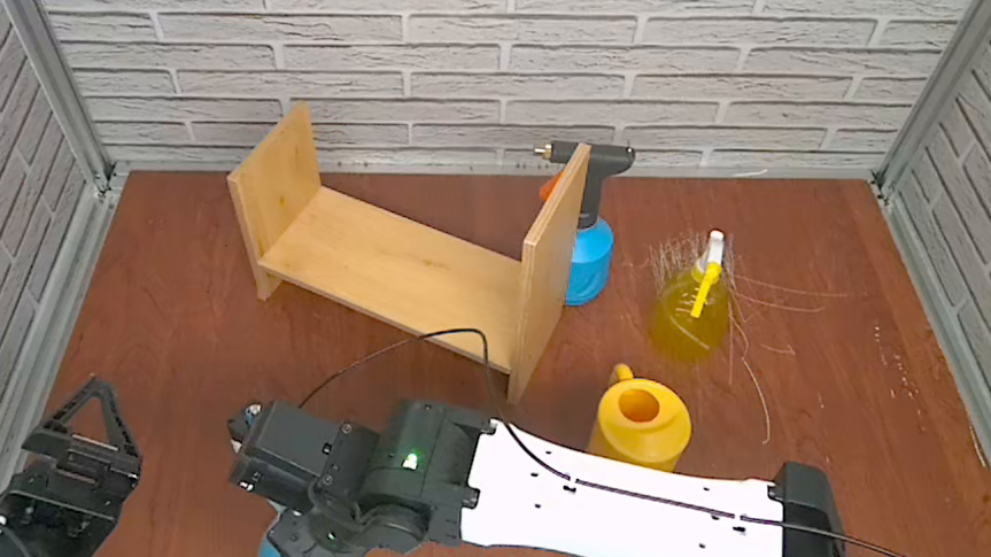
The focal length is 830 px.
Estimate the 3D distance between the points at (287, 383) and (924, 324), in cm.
81.8
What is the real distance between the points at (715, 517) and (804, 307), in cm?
69.1
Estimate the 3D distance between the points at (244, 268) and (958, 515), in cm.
86.7
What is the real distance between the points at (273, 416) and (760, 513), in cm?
29.9
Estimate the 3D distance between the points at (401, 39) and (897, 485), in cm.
80.1
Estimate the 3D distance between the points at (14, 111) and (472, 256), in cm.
60.1
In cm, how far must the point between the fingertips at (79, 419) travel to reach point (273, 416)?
15.4
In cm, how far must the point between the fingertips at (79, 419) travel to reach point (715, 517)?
42.5
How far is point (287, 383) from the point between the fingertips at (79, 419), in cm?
44.2
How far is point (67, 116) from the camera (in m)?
1.16
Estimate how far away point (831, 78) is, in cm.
114.3
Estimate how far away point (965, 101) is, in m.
1.11
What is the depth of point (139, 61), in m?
1.12
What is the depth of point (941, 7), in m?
1.06
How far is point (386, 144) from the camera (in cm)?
123.7
